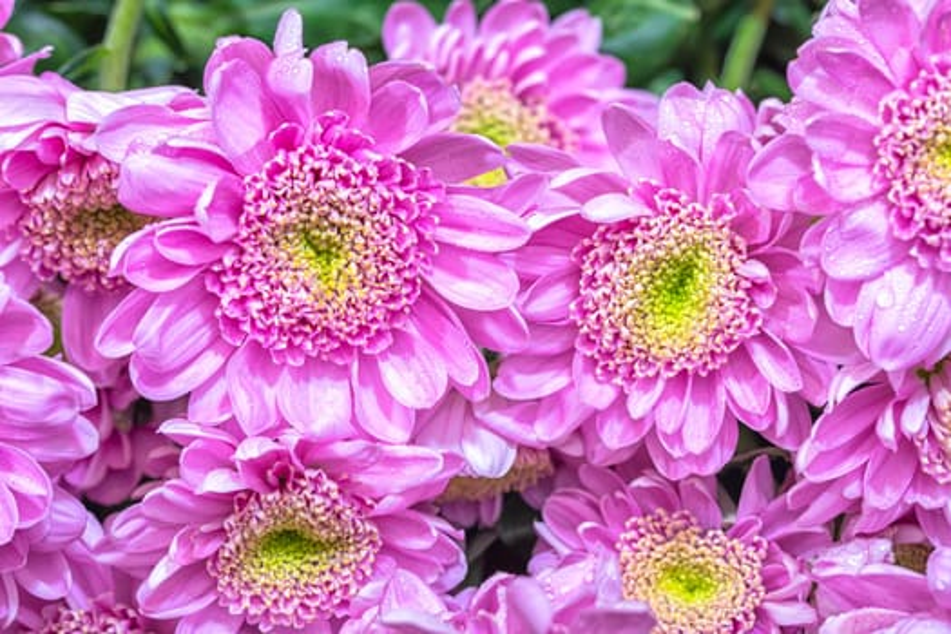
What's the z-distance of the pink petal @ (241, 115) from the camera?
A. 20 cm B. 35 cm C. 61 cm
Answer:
B. 35 cm
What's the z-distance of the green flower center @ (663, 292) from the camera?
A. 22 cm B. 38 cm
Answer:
B. 38 cm
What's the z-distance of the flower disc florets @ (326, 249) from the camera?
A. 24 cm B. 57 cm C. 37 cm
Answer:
C. 37 cm
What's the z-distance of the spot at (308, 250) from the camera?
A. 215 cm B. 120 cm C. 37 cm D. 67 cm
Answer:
C. 37 cm
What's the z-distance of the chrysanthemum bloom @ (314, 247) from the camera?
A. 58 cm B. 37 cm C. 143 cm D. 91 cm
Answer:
B. 37 cm
